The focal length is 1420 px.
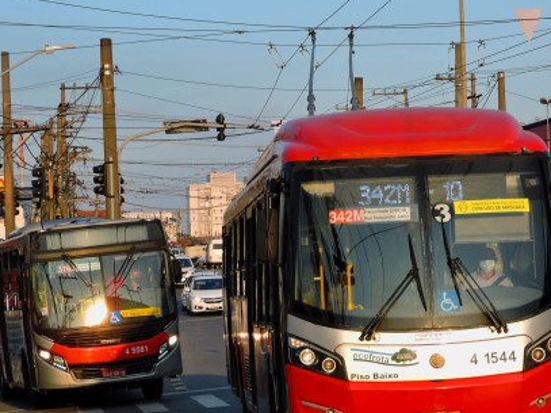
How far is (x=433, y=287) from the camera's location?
1173cm

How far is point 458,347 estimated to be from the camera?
11.6m

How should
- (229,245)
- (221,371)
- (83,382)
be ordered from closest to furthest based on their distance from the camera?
(229,245), (83,382), (221,371)

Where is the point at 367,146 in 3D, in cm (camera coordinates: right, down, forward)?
(79, -51, 1212)

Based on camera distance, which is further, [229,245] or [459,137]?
[229,245]

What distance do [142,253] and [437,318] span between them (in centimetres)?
1233

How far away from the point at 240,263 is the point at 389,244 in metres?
5.08

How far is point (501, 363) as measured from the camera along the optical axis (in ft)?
38.0

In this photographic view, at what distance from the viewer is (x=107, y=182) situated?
40.8 metres

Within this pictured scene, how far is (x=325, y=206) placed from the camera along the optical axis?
473 inches

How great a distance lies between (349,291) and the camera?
38.6 feet

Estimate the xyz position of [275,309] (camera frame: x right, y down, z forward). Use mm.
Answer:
(0, 912, 12548)

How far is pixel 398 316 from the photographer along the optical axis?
11665 millimetres

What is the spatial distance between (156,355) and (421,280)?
12.0 meters

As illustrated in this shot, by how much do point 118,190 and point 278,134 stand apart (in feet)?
93.3

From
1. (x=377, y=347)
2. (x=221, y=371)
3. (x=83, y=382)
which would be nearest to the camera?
(x=377, y=347)

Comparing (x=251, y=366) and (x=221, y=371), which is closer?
(x=251, y=366)

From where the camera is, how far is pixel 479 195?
11984 mm

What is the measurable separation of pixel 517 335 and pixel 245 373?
5.46 meters

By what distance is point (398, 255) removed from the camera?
11838mm

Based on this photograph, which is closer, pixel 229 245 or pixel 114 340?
pixel 229 245

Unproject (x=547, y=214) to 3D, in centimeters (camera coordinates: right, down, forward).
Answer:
(232, 7, 1203)

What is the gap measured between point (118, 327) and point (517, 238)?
12.1 metres
